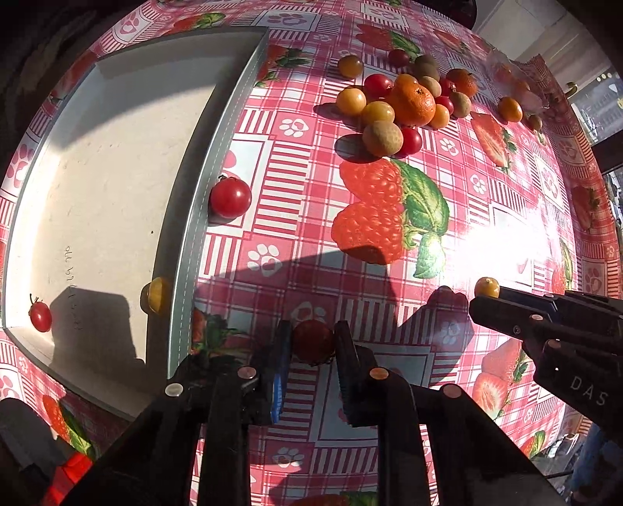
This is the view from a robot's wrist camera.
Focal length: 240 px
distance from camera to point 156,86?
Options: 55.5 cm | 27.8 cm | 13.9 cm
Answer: 13.9 cm
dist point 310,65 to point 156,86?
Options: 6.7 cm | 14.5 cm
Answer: 14.5 cm
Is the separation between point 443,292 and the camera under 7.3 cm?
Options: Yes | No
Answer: No
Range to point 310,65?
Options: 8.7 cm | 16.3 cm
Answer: 16.3 cm
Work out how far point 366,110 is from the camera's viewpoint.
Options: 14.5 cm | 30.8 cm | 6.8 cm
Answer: 14.5 cm
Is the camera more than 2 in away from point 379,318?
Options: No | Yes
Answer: Yes
